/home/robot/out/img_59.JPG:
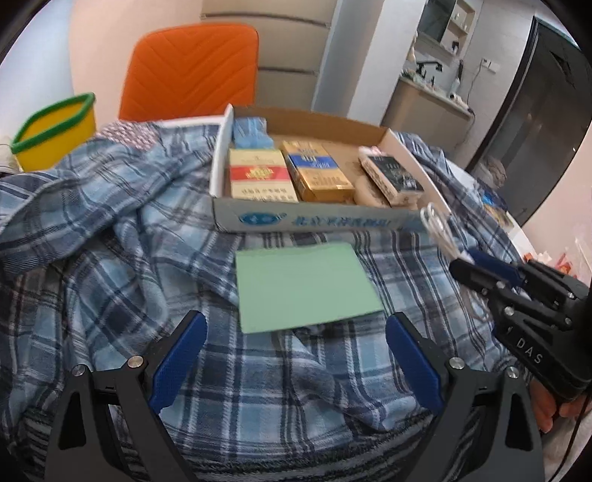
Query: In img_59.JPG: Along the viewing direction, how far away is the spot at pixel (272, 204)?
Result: 0.166 m.
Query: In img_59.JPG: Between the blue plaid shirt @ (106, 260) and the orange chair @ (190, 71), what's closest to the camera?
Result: The blue plaid shirt.
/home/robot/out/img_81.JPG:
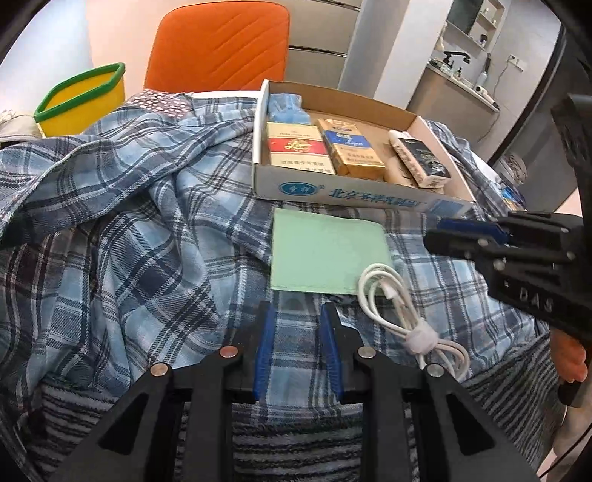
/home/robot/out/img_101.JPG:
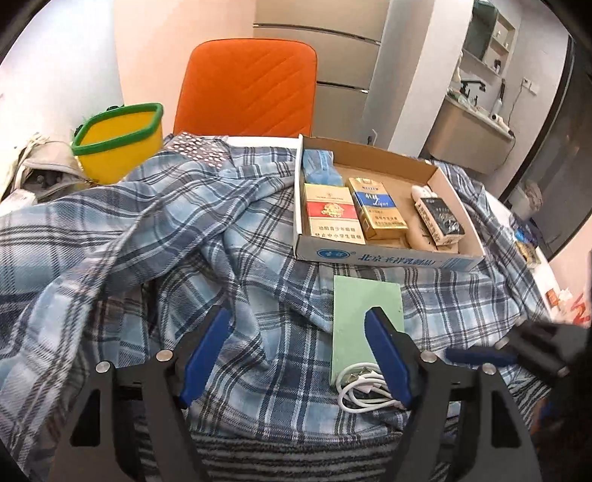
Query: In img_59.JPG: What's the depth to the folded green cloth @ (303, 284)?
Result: 0.155 m.
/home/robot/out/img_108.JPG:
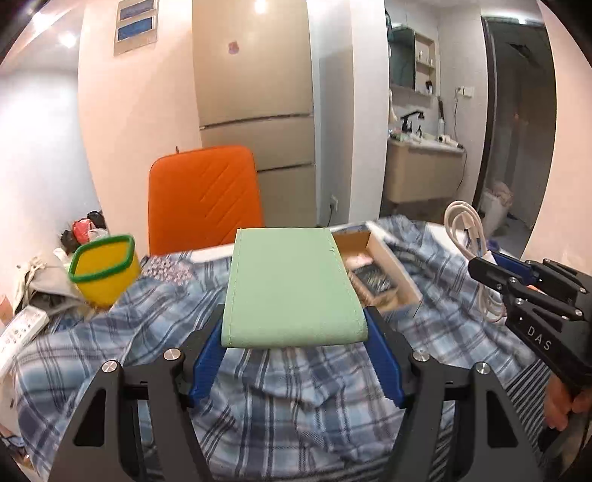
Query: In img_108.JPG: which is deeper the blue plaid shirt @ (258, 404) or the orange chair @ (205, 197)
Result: The orange chair.
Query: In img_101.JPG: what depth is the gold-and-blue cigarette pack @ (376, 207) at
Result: 0.260 m.
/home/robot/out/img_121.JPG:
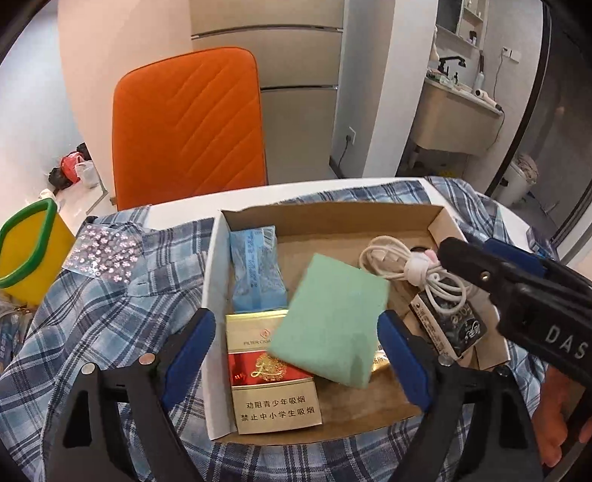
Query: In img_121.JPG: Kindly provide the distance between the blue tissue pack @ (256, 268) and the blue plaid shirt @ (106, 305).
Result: 0.150 m.
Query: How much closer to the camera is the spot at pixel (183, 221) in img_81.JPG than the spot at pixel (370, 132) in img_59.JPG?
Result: 0.169 m.
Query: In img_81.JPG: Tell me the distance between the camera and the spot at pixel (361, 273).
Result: 0.156 m.
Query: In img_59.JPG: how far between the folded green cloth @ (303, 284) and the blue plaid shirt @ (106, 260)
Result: 0.150 m.
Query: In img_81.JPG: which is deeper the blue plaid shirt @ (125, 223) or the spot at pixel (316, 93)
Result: The spot at pixel (316, 93).
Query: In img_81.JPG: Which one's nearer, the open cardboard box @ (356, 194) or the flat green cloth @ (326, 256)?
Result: The flat green cloth.
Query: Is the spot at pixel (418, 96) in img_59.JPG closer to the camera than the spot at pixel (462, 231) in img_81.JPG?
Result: No.
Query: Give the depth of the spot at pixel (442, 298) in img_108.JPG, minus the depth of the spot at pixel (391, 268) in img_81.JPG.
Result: 0.162 m.
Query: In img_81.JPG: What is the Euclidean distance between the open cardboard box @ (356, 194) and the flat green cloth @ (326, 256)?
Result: 0.066 m.
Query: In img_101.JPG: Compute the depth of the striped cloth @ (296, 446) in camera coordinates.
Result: 0.114 m.
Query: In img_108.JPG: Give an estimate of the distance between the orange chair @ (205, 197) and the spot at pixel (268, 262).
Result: 0.556 m.
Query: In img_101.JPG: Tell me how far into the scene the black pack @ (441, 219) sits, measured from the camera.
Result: 0.239 m.
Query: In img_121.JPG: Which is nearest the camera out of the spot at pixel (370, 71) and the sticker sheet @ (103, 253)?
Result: The sticker sheet @ (103, 253).
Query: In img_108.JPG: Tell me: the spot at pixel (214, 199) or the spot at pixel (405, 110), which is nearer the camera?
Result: The spot at pixel (214, 199).
